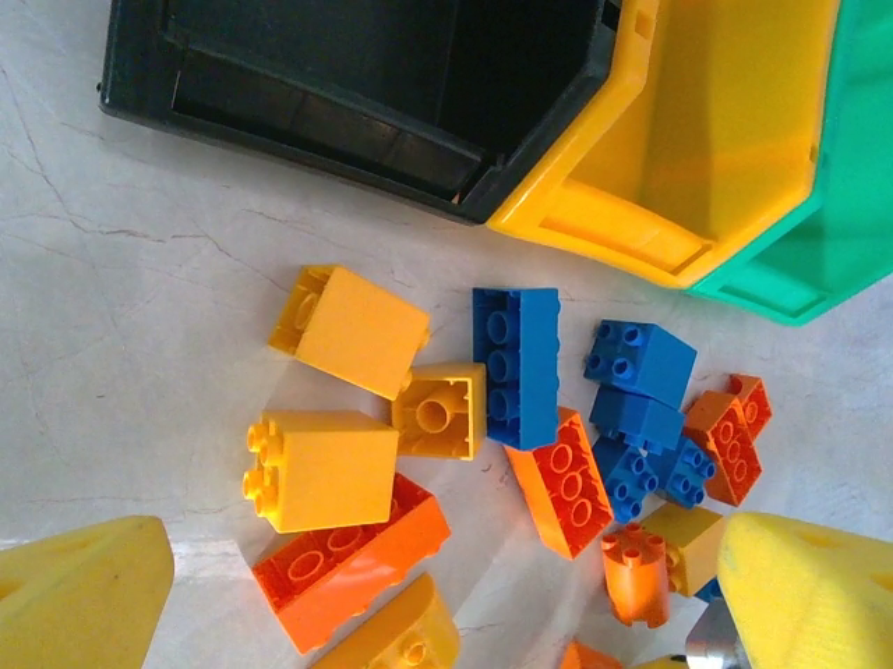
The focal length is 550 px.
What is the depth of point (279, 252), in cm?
18.9
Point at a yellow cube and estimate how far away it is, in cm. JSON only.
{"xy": [318, 468], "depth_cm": 16.9}
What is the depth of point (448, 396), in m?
0.207
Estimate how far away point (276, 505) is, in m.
0.167
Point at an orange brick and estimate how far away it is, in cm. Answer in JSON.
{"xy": [349, 560], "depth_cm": 18.0}
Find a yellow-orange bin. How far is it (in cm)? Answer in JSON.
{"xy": [670, 154], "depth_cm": 26.6}
